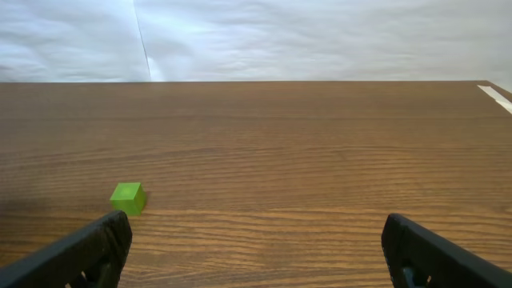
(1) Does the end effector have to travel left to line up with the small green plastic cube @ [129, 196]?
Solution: yes
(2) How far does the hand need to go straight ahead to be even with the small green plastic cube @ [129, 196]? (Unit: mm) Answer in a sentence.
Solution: For the fingertips to be even with the small green plastic cube @ [129, 196], the arm must advance 153 mm.
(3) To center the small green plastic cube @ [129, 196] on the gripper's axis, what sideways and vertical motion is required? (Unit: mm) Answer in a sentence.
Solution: The sideways and vertical offset from the gripper's axis to the small green plastic cube @ [129, 196] is 142 mm left and 112 mm down.
